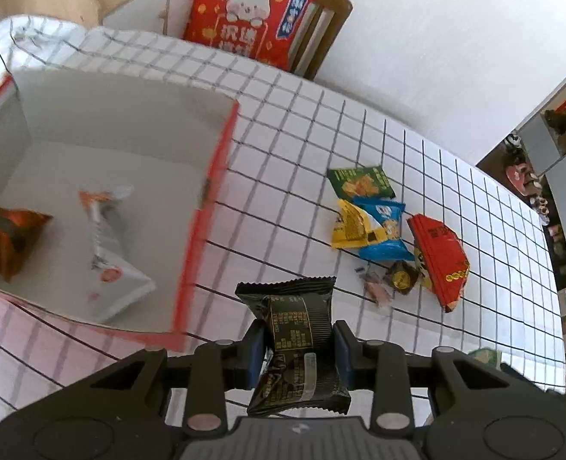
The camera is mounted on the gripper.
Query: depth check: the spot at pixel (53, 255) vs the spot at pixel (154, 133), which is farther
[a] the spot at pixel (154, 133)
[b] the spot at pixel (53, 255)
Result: a
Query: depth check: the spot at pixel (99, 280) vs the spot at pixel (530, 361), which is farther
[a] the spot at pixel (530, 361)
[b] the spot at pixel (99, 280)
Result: a
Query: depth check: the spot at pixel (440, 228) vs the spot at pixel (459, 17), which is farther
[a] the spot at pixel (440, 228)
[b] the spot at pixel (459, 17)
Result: b
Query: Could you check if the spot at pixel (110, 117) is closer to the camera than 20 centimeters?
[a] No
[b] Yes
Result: a
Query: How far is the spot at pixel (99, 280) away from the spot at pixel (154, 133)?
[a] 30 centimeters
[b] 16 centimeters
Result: b
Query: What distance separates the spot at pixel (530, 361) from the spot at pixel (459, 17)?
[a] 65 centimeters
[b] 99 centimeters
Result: b
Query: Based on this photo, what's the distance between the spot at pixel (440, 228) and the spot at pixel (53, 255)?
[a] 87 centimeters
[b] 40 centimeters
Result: b
